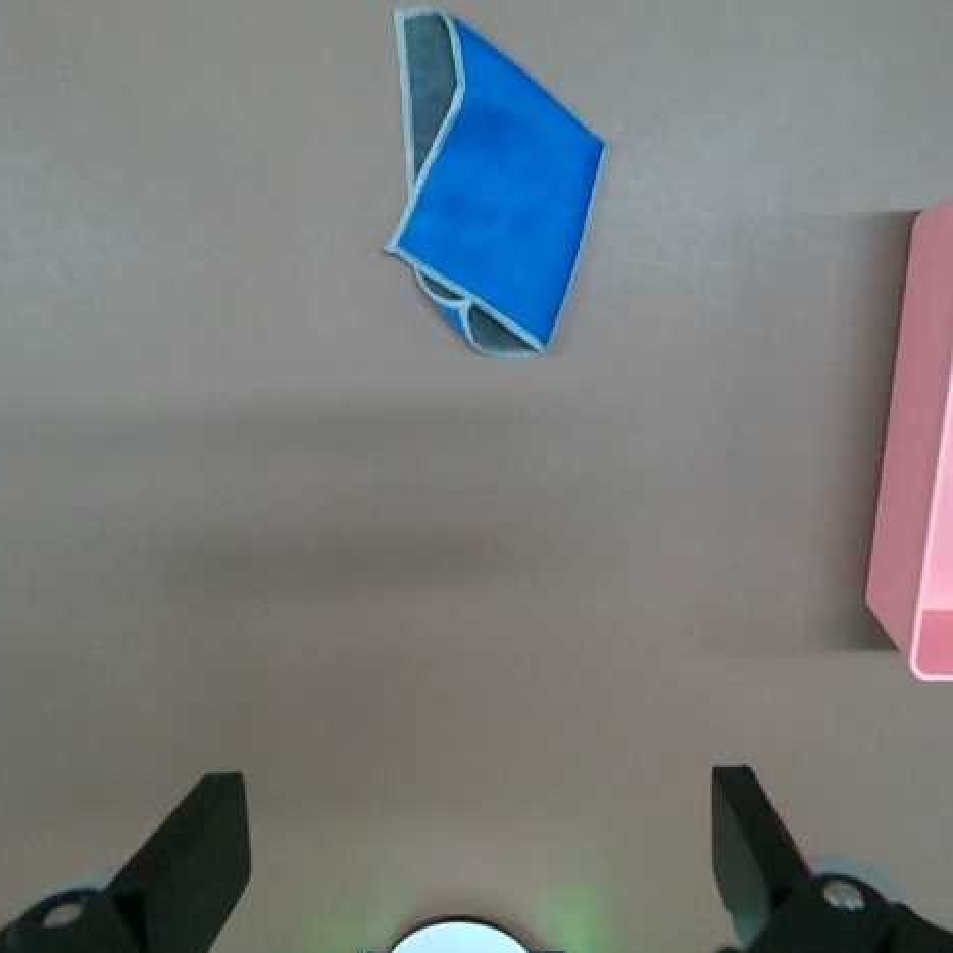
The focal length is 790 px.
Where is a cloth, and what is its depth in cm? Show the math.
Pixel: (492, 182)
Edge pixels: (489, 353), (500, 51)
Size in the image = sqrt((500 - 489)^2 + (353 - 51)^2) = 302 px
Real size: about 20.1 cm
Distance = focal length * real size / size in the image = 790 * 20.1 / 302 = 52.6 cm
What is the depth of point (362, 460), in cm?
59.9
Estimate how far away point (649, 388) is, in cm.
58.3
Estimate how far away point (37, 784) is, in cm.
67.3
